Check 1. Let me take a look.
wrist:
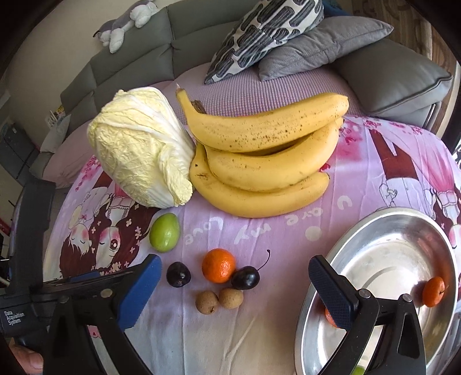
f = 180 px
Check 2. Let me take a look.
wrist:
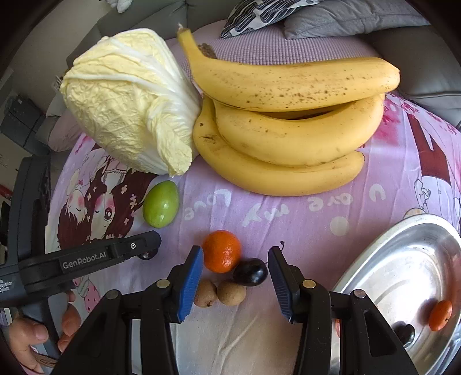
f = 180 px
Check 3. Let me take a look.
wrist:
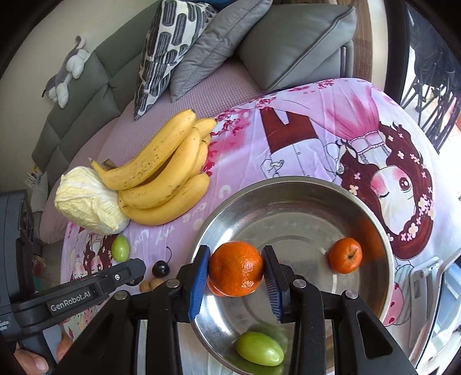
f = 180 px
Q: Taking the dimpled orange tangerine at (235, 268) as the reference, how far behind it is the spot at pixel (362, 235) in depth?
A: 2.3 in
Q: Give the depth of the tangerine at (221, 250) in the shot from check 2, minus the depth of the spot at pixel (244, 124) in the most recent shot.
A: -6.6 in
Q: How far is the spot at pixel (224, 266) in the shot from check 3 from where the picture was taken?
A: 3.9 in
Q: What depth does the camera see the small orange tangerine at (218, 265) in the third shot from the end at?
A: 6.4 in
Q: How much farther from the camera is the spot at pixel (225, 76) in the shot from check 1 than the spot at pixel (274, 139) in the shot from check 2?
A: 10.6 in
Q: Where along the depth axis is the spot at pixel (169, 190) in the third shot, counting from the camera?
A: 9.3 in
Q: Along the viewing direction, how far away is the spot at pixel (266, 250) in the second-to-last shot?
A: 5.8 in
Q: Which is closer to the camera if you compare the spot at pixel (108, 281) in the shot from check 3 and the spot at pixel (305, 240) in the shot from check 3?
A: the spot at pixel (108, 281) in the shot from check 3
